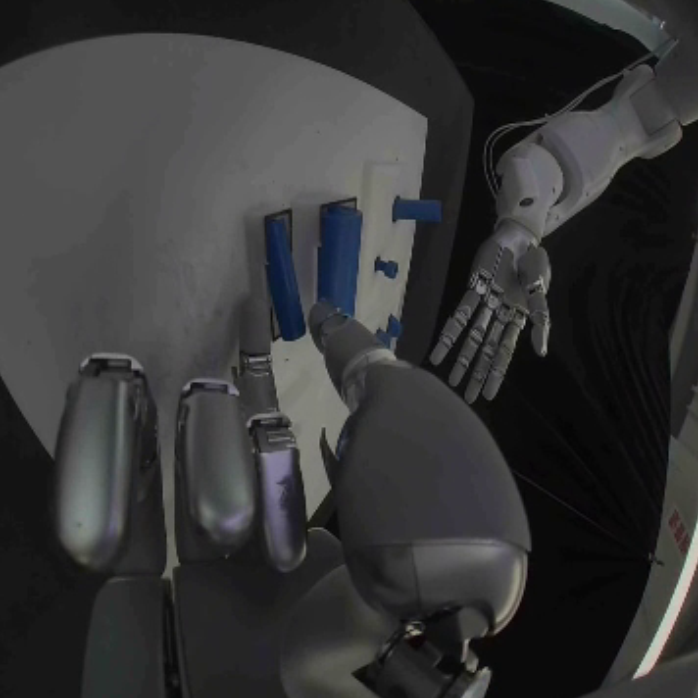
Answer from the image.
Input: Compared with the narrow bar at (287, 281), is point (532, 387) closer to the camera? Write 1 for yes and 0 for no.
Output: 0
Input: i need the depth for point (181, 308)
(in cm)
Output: 10.0
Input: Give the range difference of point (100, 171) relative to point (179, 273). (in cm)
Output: -3.9
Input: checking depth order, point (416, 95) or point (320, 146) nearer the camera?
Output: point (320, 146)
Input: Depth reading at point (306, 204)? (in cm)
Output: 15.3
